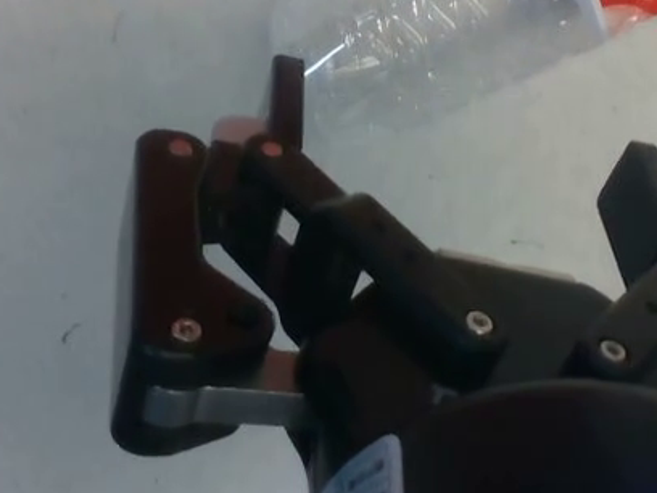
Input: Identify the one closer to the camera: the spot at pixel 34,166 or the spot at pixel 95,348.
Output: the spot at pixel 34,166
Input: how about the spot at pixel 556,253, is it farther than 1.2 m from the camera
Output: no
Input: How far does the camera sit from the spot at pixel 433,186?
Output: 0.449 m
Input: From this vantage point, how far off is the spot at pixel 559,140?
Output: 0.437 m
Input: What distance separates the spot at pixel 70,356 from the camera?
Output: 0.506 m
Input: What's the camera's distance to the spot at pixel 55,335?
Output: 0.496 m
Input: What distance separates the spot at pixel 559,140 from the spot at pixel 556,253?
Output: 0.065 m
